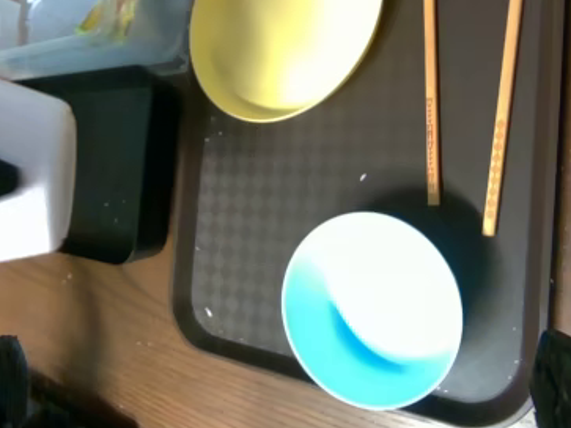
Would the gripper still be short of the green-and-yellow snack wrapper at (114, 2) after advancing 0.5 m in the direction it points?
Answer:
No
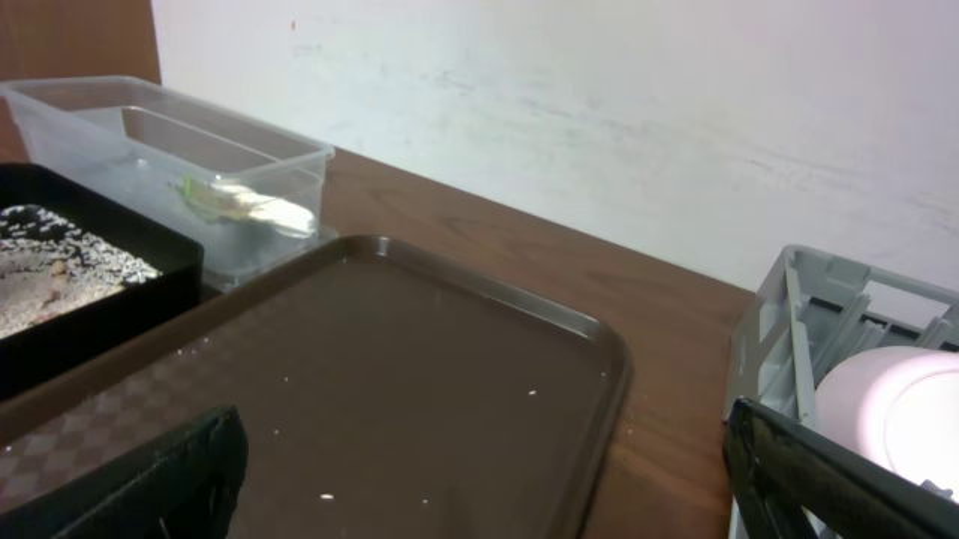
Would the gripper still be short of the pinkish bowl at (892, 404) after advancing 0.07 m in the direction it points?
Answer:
Yes
